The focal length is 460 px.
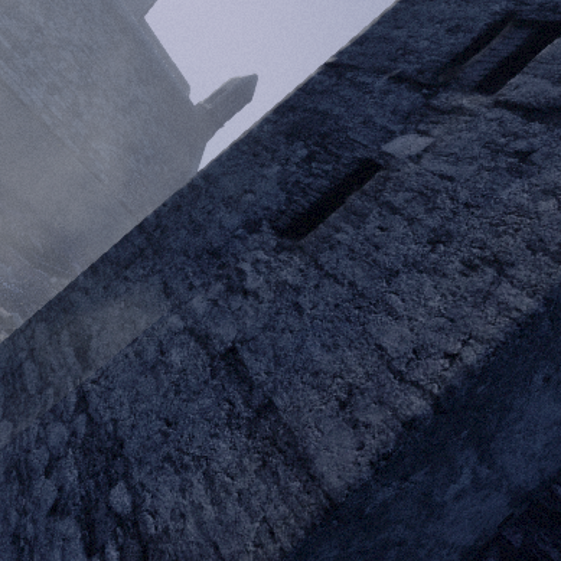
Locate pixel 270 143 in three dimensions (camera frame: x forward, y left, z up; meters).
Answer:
(4.25, 0.09, 1.22)

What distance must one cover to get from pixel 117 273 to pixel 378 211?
241cm

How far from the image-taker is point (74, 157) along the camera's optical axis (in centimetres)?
1971

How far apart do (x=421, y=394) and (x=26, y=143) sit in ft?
67.2

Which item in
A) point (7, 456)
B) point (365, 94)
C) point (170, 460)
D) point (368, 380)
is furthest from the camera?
point (365, 94)

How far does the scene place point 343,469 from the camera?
2.07 m

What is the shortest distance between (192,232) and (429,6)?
3003mm

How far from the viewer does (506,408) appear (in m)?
2.42

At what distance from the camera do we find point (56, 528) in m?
2.67

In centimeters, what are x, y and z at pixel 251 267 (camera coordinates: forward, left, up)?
(330, 20, 8)

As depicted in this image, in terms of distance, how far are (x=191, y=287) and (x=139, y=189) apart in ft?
64.7

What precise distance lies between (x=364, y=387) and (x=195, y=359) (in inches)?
47.4

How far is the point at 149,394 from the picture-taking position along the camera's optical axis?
300 centimetres

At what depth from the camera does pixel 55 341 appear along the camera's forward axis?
13.0 ft

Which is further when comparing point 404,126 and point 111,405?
point 404,126

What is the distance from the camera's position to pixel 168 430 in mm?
2731

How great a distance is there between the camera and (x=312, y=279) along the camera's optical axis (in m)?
2.94

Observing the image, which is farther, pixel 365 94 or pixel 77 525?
pixel 365 94

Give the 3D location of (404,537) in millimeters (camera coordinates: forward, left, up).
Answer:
(2572, -720, -1492)

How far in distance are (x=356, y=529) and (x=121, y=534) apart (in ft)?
4.16

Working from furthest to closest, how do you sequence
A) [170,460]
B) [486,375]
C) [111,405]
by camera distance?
[111,405] > [170,460] > [486,375]

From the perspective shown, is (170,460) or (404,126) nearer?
(170,460)

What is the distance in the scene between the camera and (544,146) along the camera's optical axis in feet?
8.85
